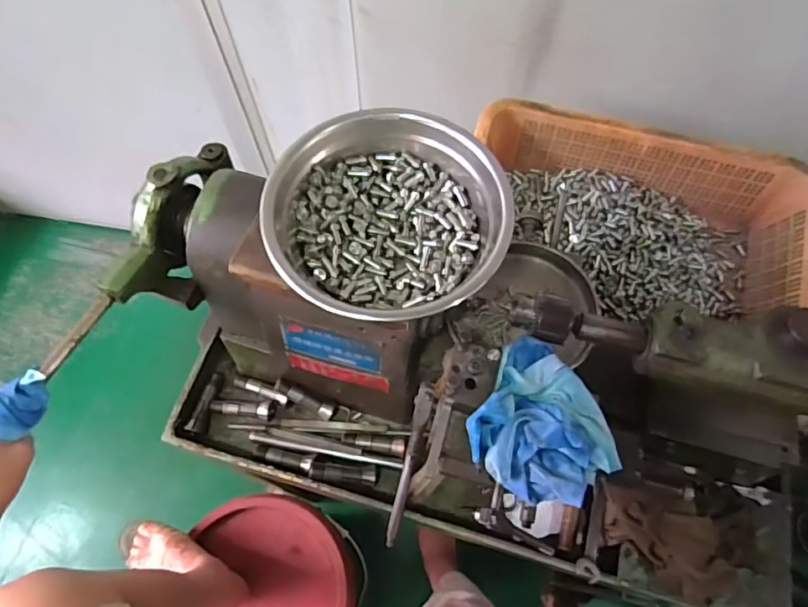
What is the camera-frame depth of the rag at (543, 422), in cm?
40.9
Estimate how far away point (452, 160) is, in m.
0.359
